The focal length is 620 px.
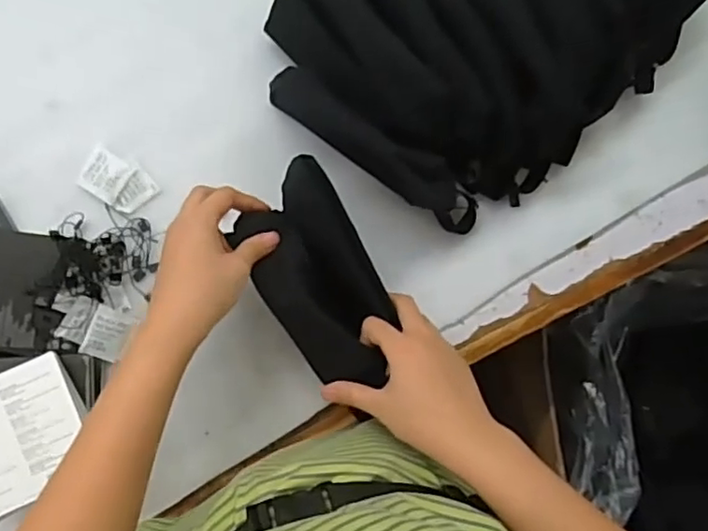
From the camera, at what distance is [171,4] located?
601 millimetres

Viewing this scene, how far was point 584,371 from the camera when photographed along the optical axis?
2.665ft

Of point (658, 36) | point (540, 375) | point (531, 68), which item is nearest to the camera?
point (531, 68)

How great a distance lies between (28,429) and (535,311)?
443 millimetres

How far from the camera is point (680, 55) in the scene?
0.60 meters

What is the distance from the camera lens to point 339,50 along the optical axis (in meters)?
0.51

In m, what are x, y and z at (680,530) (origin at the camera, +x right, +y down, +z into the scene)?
(0.469, 0.380, 0.909)

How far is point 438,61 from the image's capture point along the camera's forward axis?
1.655 ft

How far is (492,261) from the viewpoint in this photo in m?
0.59

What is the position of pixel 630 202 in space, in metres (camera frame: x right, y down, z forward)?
(0.272, -0.062, 0.613)

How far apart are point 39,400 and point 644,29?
1.914ft

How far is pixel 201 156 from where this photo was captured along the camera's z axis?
0.59 meters

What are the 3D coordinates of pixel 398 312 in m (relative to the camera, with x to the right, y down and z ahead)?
(0.035, 0.037, 0.485)

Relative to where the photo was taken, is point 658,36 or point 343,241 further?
point 658,36

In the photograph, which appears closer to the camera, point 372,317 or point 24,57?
point 372,317

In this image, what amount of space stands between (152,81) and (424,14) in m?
0.27

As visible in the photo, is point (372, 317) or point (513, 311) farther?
point (513, 311)

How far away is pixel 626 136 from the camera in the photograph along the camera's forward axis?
0.61m

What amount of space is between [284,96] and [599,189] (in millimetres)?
318

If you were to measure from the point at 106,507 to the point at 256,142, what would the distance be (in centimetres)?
36.4

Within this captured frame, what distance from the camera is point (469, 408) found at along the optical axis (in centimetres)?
42.1

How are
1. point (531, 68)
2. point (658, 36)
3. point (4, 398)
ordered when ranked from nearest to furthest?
point (4, 398) → point (531, 68) → point (658, 36)

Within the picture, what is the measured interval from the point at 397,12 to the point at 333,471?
364mm
